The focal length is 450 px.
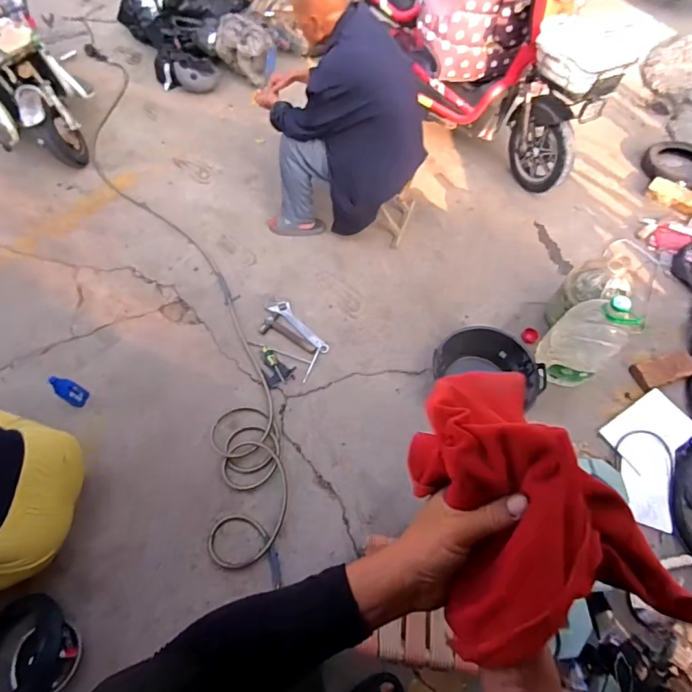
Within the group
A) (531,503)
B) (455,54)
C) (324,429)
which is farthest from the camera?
(455,54)

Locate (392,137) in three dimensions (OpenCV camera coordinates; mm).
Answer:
(174, -774, 1656)

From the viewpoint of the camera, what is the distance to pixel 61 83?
208.4 centimetres

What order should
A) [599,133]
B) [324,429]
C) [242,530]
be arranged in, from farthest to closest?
1. [599,133]
2. [324,429]
3. [242,530]

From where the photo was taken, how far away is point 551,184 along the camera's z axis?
6.400ft

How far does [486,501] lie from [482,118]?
2.095 m

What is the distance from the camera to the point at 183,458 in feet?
5.018

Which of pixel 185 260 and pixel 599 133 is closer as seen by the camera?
pixel 185 260

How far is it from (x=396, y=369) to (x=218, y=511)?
31.59 inches

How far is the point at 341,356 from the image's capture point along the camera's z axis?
5.643 feet

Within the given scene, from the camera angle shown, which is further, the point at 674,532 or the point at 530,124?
the point at 530,124

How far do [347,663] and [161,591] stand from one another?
577mm

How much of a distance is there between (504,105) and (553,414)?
143.9cm

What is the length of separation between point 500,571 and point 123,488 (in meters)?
1.456

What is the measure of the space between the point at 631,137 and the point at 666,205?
0.415 meters

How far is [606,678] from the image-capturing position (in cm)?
122.0

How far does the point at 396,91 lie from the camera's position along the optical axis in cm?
158.5

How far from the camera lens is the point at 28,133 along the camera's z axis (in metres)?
2.079

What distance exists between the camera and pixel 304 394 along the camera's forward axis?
1.647 meters

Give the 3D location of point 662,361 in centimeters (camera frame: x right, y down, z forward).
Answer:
(119.7, 5.8, 169.0)

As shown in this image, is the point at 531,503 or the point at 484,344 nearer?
the point at 531,503

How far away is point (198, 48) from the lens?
240.5cm

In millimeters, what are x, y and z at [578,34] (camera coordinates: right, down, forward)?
(827, -1111, 1591)
